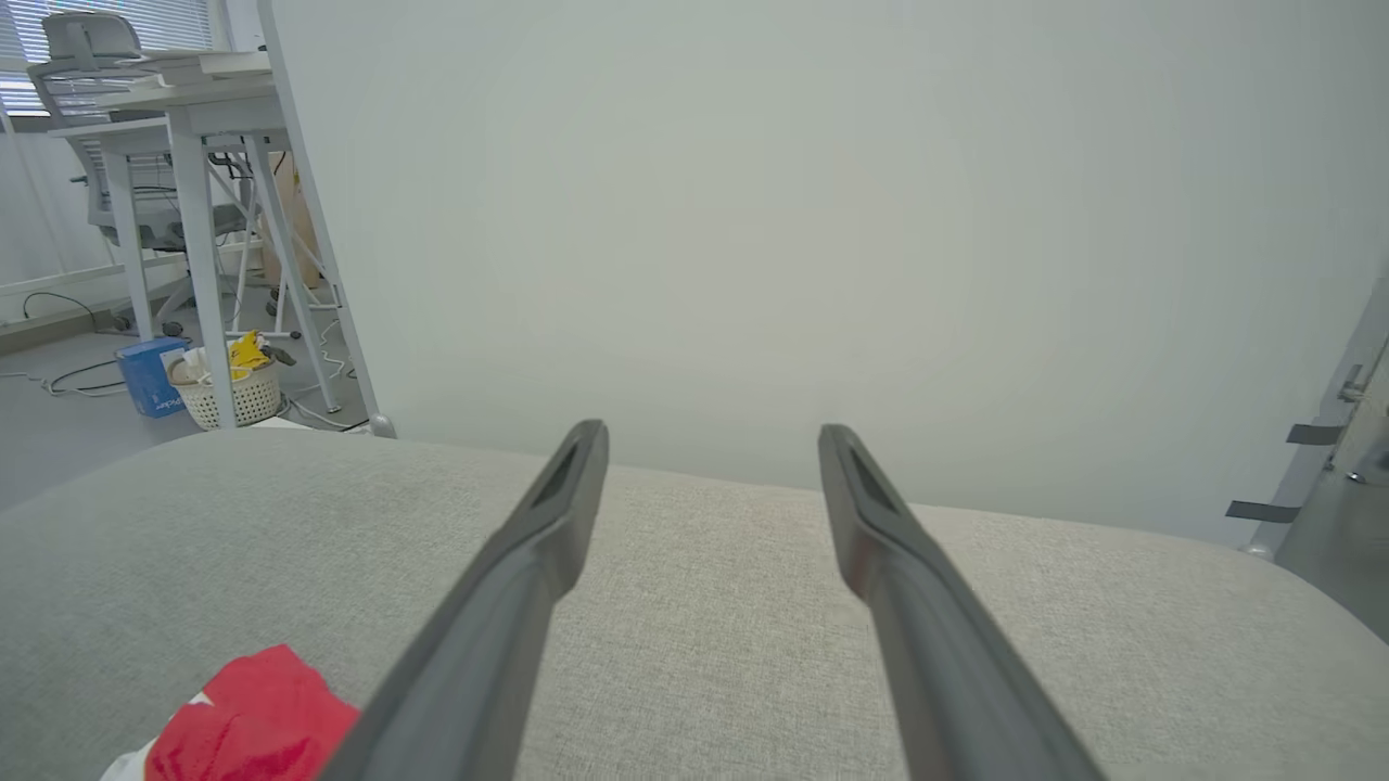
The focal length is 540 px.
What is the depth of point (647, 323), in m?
0.643
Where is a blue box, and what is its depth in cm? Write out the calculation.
Location: (142, 359)
Endpoints: (148, 342), (167, 414)
Size in pixels = sqrt((167 - 148)**2 + (414 - 342)**2) = 74 px
Real size ~ 22.1 cm
Distance = focal length * real size / size in pixels = 540 * 22.1 / 74 = 161.3 cm
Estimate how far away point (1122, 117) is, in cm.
43.3
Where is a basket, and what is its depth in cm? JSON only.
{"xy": [257, 386], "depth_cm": 138.2}
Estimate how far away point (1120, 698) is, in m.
0.259
